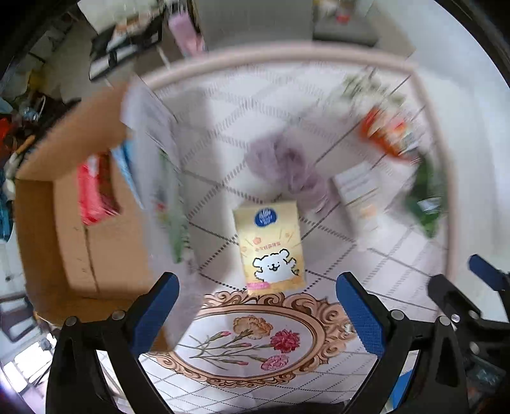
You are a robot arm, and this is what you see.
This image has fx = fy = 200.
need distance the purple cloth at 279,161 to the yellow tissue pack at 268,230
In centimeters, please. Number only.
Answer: 7.9
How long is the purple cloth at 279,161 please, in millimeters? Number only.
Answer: 110
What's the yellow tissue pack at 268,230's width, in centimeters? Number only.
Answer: 5.9
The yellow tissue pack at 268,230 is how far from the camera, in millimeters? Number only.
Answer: 184
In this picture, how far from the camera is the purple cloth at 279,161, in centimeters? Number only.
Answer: 20.9
